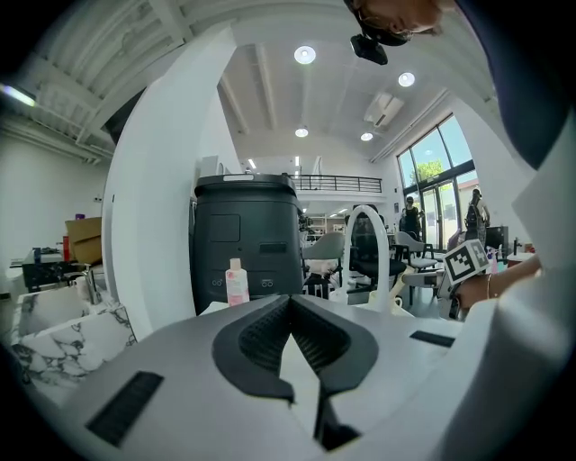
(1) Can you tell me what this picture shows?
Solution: A wide-angle view past a black gripper shows a bright, high-ceilinged room with a large dark container, a small pinkish bottle, a white arched faucet, chairs, tall windows and a few people.
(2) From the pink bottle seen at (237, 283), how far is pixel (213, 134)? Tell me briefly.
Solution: About 8.3 ft.
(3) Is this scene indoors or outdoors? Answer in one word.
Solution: Indoors
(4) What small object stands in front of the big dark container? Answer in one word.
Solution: Bottle
